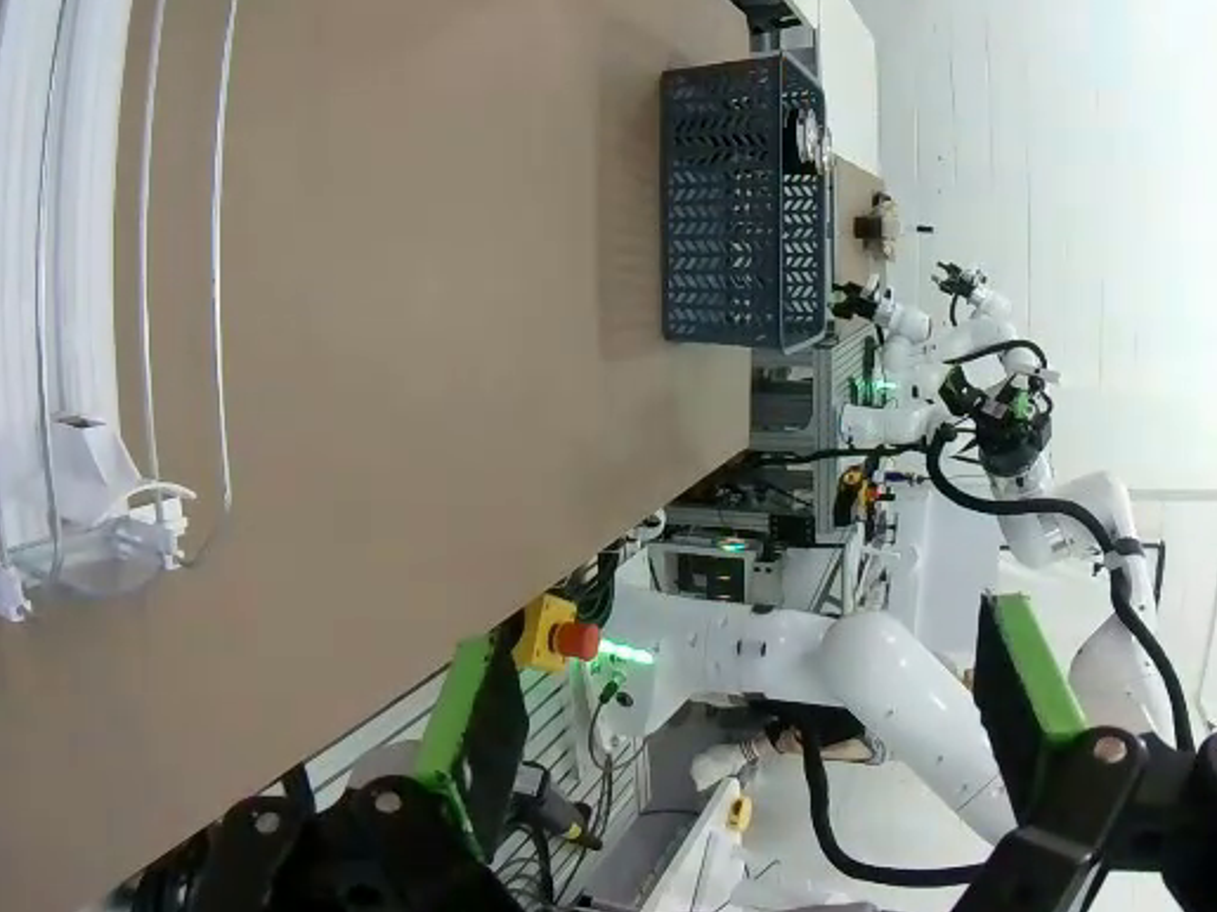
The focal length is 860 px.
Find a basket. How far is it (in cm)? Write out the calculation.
Pixel: (745, 213)
Edge pixels: (743, 62), (746, 346)
Size in pixels = sqrt((746 - 743)^2 + (346 - 62)^2) = 284 px
True size ≈ 27.5 cm
Distance = focal length * true size / size in pixels = 860 * 27.5 / 284 = 83.3 cm
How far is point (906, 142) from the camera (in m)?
4.21
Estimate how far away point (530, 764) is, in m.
0.84
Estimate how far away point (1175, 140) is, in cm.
373.9
